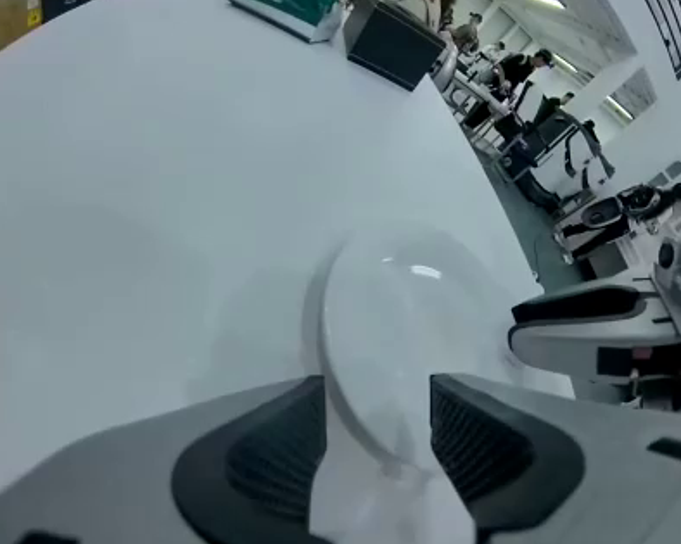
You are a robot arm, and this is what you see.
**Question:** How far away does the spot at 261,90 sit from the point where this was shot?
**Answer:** Approx. 20.1cm

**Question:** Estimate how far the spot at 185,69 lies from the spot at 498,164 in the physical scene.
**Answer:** Approx. 344.4cm

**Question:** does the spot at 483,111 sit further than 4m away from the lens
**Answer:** No

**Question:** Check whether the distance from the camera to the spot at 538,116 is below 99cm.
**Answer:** No

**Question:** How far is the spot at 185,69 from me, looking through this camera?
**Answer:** Approx. 17.5cm

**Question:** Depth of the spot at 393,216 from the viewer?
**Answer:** Approx. 19.4cm

